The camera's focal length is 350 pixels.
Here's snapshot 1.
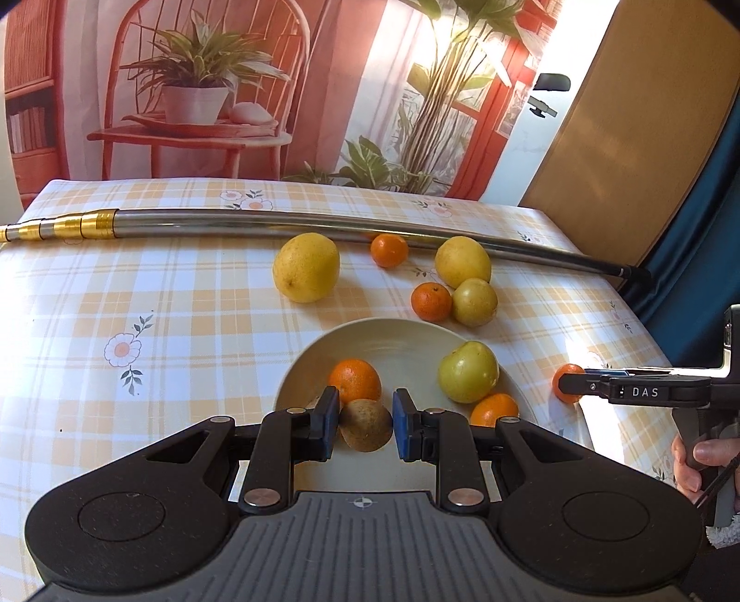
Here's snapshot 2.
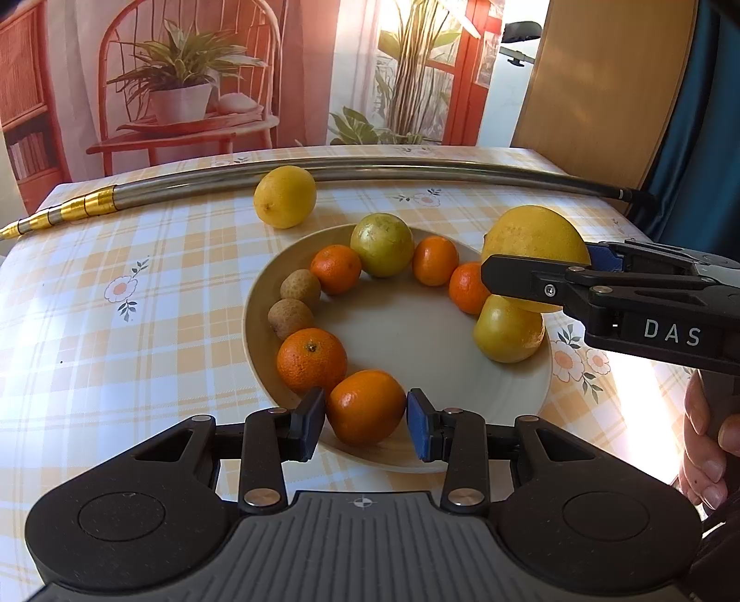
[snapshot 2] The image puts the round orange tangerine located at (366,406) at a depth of 133 mm.
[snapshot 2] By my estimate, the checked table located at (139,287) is 235 mm from the camera.
